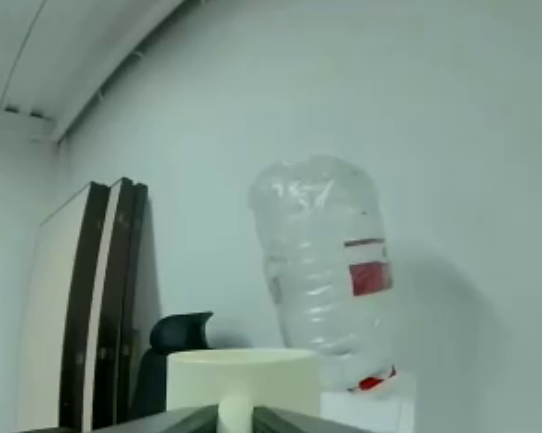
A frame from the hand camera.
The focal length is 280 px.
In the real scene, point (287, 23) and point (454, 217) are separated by 995 mm, point to point.
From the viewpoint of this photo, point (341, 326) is 465 mm away.
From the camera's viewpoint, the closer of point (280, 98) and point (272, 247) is point (272, 247).
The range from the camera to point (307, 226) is 519 mm.
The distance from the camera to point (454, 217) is 728 mm.
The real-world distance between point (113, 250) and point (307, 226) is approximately 1046 mm.
